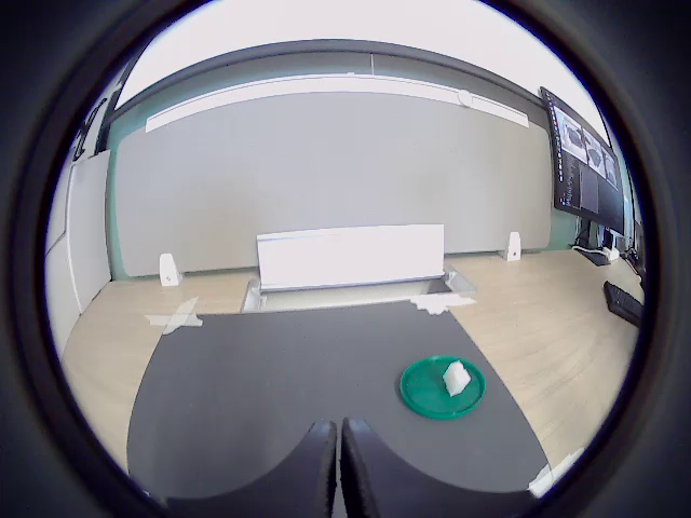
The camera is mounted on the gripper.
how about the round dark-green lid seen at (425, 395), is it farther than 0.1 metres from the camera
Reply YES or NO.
YES.
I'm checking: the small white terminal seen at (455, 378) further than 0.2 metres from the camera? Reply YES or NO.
YES.
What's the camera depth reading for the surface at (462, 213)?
0.529 metres.
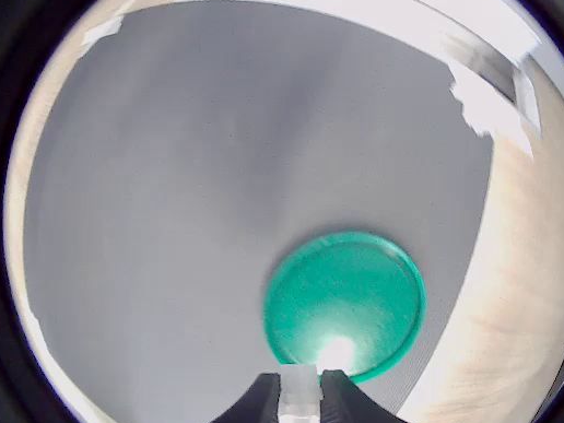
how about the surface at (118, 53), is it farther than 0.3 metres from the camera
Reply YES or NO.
NO.
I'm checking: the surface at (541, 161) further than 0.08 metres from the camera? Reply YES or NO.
YES.
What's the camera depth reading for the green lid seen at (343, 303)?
0.145 metres.
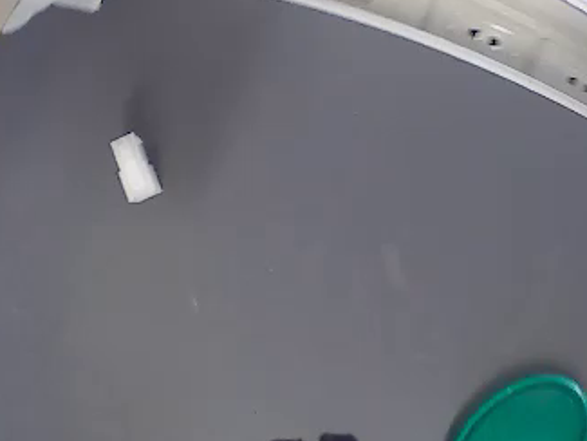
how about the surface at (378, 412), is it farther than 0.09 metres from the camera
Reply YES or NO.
YES.
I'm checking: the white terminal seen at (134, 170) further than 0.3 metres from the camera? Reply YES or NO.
NO.
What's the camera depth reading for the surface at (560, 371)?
0.205 metres.
